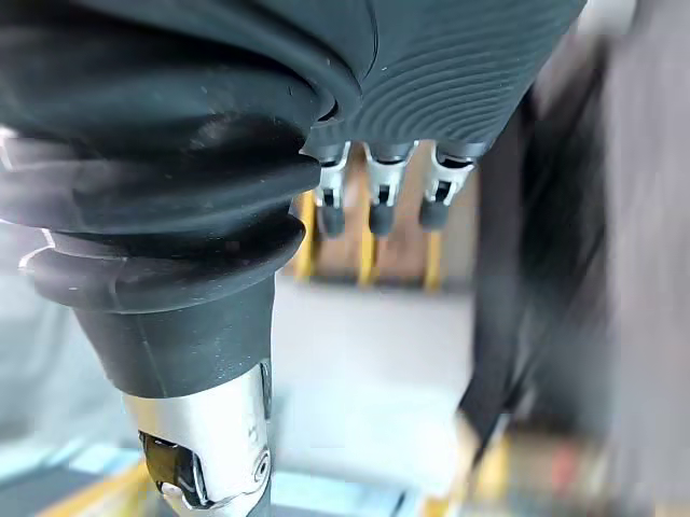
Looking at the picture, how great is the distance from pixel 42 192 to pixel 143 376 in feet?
0.153

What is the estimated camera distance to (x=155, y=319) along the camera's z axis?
0.227 feet

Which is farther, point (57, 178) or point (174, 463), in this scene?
point (174, 463)

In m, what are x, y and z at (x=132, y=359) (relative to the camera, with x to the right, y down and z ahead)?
(-0.047, 0.020, 0.074)

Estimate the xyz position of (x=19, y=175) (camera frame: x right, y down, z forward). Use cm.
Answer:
(-4.8, -1.5, 4.9)

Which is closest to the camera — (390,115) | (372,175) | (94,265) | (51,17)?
(51,17)

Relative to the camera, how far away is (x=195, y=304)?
65 millimetres

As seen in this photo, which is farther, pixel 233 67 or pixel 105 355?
pixel 105 355

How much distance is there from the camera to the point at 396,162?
15.1 cm

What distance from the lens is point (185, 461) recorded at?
86mm

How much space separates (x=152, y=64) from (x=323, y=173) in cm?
11.0

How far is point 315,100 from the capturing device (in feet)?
0.200

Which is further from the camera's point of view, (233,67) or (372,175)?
(372,175)

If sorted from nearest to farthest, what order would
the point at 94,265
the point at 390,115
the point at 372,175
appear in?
the point at 94,265 → the point at 390,115 → the point at 372,175

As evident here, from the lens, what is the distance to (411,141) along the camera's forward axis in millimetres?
99

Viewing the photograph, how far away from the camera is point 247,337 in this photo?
8.3cm

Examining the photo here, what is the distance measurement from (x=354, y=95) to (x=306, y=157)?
0.015 metres

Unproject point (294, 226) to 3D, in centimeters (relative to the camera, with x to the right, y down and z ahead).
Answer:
(-1.0, -1.0, 7.5)

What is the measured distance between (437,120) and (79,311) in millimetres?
97

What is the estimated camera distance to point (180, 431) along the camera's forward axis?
0.084 m

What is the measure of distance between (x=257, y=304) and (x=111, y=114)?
0.048 metres

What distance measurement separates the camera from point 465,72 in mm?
72

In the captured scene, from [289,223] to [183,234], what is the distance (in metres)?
0.023
